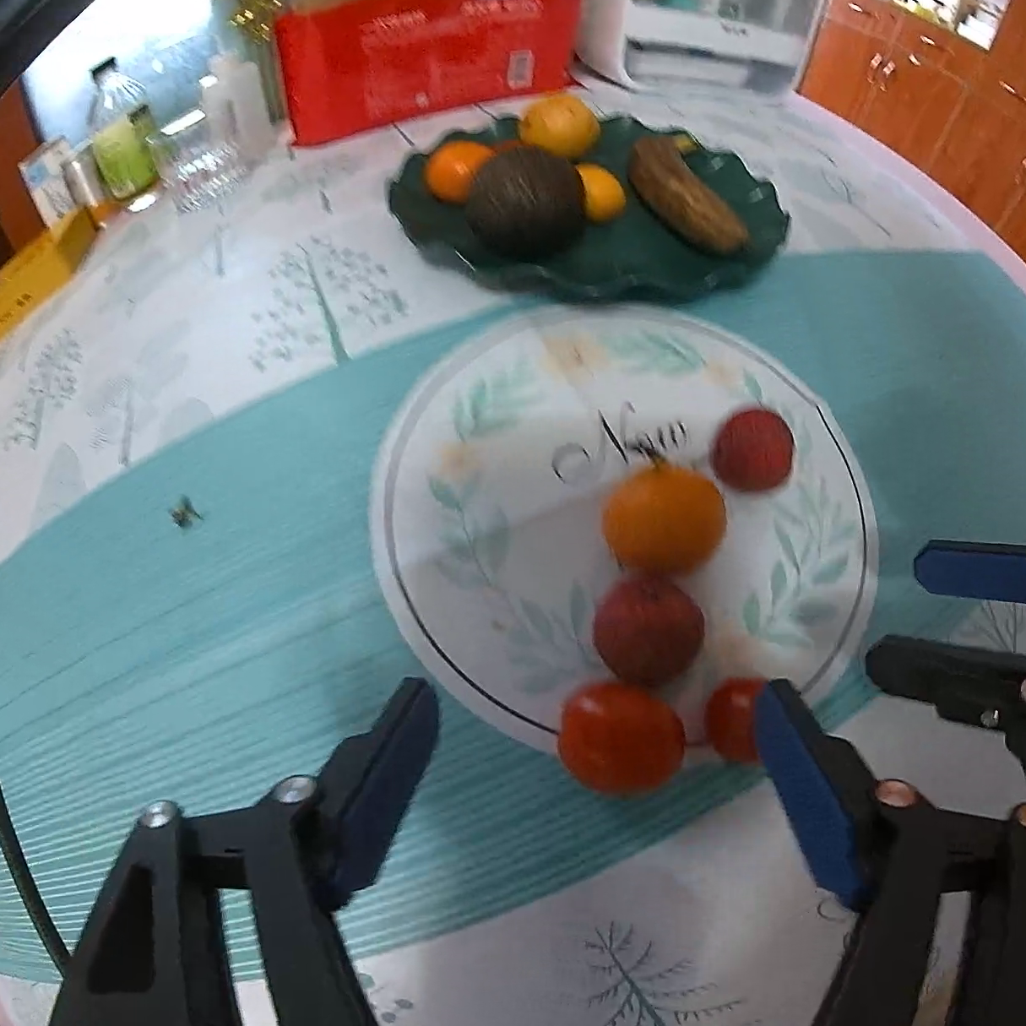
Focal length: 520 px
Nudge the round red tomato at column 621, row 737 a little rightward in the picture: are the white printed circle and the round red tomato at column 621, row 737 then further apart or closer together?
=> further apart
If the white printed circle is towed to the left on screen, is it being pulled toward the round red tomato at column 621, row 737?
=> no
If a level laser beam moves upward across the image from its bottom, which of the round red tomato at column 621, row 737 or the white printed circle does it cross first?
=> the round red tomato
